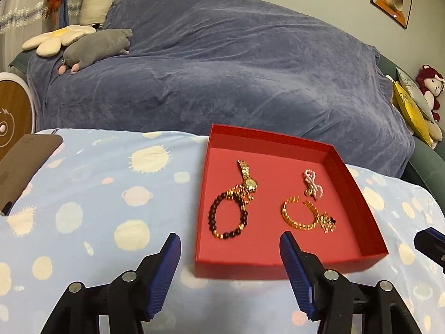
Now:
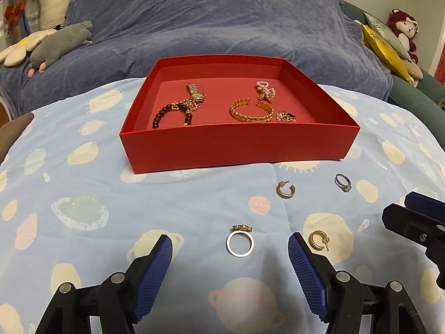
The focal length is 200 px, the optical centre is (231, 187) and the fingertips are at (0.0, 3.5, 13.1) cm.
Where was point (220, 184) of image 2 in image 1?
[271, 298]
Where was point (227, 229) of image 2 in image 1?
out of view
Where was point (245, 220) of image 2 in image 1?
[288, 331]
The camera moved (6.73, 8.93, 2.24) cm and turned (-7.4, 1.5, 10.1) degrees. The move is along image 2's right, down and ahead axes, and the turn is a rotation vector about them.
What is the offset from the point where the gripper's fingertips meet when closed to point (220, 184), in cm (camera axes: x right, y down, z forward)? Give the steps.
In image 1: (271, 298)
Lens distortion: too large to triangulate
Depth by eye ≈ 18.2 cm
Right of the camera = (x - centre x) × depth / focal length = (220 - 231) × 18.2 / 200 = -1.0 cm
Down from the camera = (y - centre y) × depth / focal length = (184 - 187) × 18.2 / 200 = -0.3 cm
From the fingertips = (right, down, depth) - fingertips = (-1.0, -0.3, 18.2) - (0.0, 3.5, 13.1) = (-1.0, -3.8, 5.1) cm
Would the fingertips close on that exact spot? no
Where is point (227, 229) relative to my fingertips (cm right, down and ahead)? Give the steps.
In image 1: out of view, so can't triangulate
Depth by eye ≈ 15.5 cm
Right of the camera = (x - centre x) × depth / focal length = (227 - 231) × 15.5 / 200 = -0.3 cm
Down from the camera = (y - centre y) × depth / focal length = (229 - 187) × 15.5 / 200 = 3.3 cm
From the fingertips = (right, down, depth) - fingertips = (-0.3, 3.3, 15.5) - (0.0, 3.5, 13.1) = (-0.3, -0.2, 2.4) cm
Would the fingertips close on that exact spot? no
